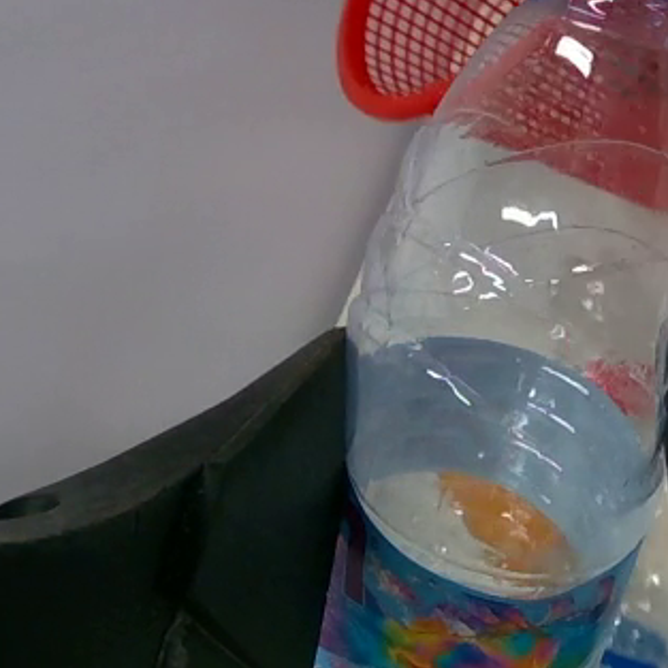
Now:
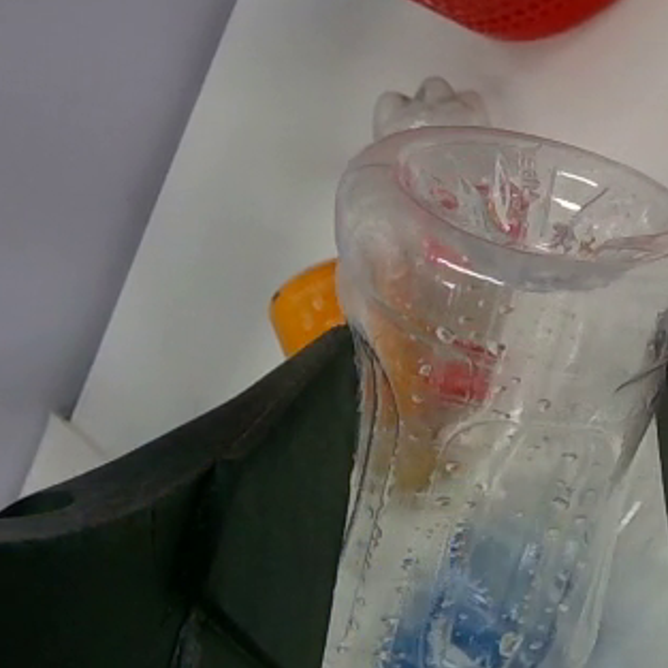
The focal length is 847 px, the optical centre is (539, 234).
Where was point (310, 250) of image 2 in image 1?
hidden
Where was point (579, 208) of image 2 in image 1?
out of view
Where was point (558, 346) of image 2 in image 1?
out of view
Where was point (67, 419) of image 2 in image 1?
hidden
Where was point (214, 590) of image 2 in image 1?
on the gripper
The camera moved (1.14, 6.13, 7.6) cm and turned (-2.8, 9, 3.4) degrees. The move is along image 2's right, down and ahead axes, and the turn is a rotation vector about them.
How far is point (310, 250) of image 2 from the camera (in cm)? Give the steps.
Match in image 1: hidden, so can't triangulate
Estimated depth ≈ 53.6 cm
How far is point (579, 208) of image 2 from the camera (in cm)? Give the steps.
Match in image 1: out of view, so can't triangulate
Estimated depth ≈ 18.6 cm
